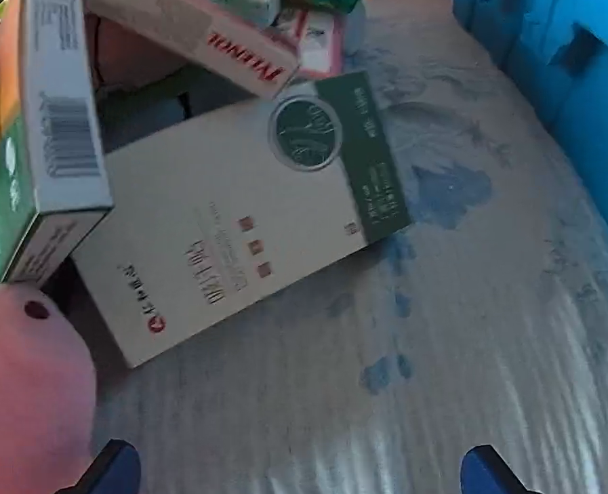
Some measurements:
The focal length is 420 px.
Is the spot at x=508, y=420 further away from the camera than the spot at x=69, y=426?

Yes

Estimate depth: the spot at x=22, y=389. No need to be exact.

About 0.09 m.

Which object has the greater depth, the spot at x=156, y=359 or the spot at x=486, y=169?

The spot at x=486, y=169 is the farther one.

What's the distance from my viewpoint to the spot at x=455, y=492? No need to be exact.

The camera is 0.14 m from the spot at x=455, y=492.

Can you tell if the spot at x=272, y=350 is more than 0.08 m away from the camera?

Yes

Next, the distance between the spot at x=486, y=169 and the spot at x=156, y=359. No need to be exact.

Roughly 0.23 m in a straight line.

